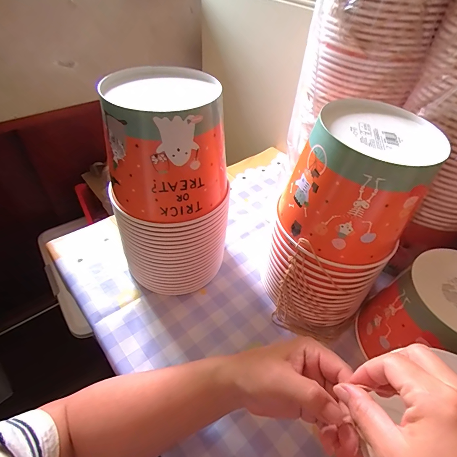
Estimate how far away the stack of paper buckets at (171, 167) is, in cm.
42.4
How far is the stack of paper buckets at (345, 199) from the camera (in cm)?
39.5
